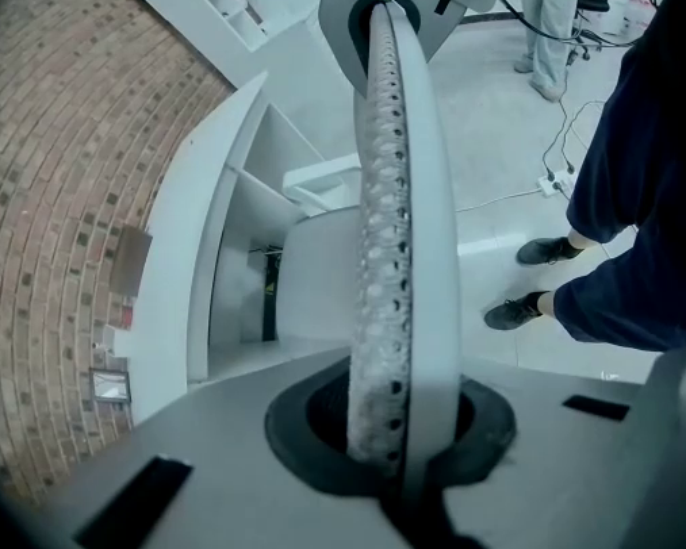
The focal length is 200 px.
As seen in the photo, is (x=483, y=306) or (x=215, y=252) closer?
(x=215, y=252)

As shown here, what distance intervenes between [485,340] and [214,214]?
3.075ft

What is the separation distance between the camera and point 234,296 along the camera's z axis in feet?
2.955

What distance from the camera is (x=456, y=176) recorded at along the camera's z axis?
2.554 ft

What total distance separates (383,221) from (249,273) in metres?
1.085

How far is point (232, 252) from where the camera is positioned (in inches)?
35.22

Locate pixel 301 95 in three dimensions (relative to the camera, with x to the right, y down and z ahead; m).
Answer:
(-0.301, -1.073, 0.971)

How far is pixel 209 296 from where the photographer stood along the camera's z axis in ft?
1.389

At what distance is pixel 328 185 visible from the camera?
39.14 inches

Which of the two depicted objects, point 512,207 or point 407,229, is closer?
point 407,229

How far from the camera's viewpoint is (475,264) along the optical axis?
70.6 centimetres

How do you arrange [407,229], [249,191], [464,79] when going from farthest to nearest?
[464,79] → [249,191] → [407,229]

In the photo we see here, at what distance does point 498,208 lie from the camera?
2.218 ft

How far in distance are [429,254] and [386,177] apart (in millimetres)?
29

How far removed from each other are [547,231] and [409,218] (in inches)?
37.37

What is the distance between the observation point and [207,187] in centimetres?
39.0

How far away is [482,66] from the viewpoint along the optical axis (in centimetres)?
73.2

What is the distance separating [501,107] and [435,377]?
138.6 centimetres

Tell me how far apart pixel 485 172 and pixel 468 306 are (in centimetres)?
61.5

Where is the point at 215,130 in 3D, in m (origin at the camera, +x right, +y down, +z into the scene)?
(-0.405, -0.415, 0.491)

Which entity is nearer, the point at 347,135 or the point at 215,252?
the point at 215,252

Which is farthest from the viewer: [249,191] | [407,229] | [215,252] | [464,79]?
[464,79]

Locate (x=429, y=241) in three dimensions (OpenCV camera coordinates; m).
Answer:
(0.026, -0.010, 0.058)
